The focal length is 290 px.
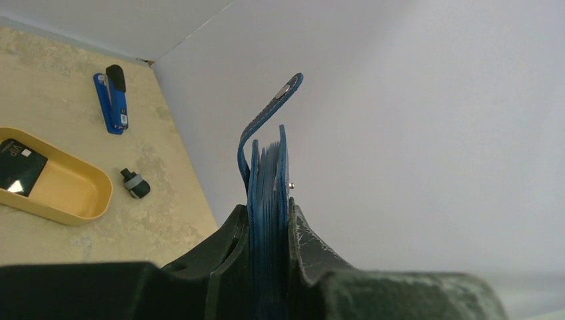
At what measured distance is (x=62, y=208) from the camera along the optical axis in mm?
465

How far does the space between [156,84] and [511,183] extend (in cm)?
92.7

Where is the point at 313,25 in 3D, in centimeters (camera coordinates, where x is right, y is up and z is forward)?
(6.6, 33.8, 70.0)

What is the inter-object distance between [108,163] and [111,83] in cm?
17.9

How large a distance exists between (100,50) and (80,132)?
0.843 ft

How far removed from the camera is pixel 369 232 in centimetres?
69.1

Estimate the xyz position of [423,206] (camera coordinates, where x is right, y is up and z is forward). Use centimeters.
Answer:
(31.7, -10.1, 66.1)

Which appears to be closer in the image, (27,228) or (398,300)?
(398,300)

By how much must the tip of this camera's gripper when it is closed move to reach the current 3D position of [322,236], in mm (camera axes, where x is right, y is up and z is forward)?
(98, -160, 572)

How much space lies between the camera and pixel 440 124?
0.640m

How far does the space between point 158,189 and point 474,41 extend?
30.58 inches

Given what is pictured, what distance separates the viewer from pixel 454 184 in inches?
25.28

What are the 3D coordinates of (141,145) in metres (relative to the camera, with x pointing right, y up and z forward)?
(-0.344, 0.041, 0.675)

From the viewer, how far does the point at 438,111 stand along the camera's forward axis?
640mm

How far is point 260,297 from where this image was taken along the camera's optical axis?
0.110 m

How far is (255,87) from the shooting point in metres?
0.757

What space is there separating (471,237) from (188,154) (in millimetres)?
746

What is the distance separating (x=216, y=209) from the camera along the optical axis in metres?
0.807

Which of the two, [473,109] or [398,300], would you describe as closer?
[398,300]

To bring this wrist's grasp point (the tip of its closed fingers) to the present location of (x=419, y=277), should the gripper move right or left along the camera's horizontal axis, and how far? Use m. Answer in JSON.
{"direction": "right", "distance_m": 0.023}

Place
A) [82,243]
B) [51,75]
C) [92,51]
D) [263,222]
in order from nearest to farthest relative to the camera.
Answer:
[263,222]
[82,243]
[51,75]
[92,51]

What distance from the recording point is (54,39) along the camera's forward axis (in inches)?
23.32

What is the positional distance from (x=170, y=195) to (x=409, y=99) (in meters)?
0.607

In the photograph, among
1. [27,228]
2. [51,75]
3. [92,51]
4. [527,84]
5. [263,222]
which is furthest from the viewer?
[92,51]

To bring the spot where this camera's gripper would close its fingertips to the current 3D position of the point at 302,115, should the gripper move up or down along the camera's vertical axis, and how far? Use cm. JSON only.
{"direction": "up", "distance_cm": 14.3}

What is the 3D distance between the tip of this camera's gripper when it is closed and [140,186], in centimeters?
52.7

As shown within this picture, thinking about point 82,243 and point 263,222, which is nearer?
point 263,222
